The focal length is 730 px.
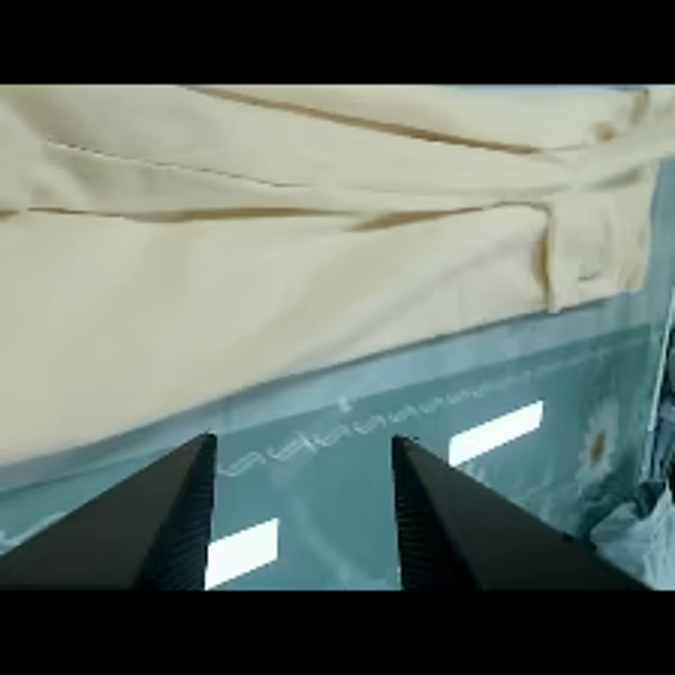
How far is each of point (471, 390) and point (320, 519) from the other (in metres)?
0.17

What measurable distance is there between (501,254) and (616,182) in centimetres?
21.0

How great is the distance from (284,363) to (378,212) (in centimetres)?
9.6

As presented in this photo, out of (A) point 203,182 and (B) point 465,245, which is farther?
(B) point 465,245

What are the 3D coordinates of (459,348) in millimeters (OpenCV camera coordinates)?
(98, -1, 491)

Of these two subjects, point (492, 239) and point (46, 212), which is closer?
point (46, 212)

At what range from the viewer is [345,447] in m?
0.41

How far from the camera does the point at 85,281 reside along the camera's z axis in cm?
26.3

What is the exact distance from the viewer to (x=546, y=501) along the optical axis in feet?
2.25

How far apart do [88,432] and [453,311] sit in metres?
0.26

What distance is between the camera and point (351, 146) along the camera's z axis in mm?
354

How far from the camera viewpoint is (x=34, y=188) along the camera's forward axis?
23.9 centimetres

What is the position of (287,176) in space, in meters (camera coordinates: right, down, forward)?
(-0.012, -0.078, 0.327)

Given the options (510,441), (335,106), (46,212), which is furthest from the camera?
(510,441)

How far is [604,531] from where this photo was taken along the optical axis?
0.78 meters

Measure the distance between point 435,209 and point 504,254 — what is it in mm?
77

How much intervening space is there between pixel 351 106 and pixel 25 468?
0.713 ft

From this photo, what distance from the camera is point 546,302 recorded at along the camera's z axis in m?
0.52

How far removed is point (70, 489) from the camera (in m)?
0.28

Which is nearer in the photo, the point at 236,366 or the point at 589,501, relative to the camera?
the point at 236,366

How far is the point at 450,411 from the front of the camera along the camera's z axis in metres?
0.50

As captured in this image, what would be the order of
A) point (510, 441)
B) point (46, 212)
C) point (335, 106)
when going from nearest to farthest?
point (46, 212)
point (335, 106)
point (510, 441)

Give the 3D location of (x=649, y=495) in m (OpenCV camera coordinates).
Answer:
(0.399, 0.175, 0.863)
